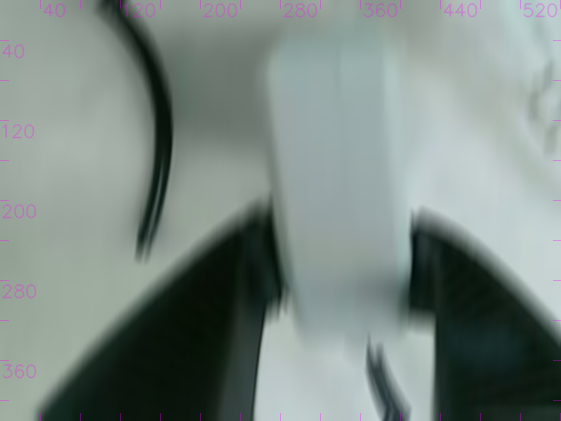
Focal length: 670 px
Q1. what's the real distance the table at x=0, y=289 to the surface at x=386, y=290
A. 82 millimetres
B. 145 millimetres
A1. A

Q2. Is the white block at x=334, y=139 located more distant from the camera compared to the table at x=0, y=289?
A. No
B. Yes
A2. A

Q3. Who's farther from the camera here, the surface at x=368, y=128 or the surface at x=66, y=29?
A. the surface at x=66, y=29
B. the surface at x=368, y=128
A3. A

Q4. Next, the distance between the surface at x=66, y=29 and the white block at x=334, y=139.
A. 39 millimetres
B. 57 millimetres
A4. B

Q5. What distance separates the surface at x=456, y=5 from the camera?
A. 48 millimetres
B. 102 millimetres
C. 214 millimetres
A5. B

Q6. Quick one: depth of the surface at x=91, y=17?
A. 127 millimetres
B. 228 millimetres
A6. A

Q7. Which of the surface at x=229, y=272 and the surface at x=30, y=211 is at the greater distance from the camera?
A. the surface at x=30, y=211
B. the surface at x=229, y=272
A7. A

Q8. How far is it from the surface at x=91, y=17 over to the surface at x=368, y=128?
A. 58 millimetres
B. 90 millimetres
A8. A

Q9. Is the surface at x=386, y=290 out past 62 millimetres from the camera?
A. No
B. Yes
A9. B

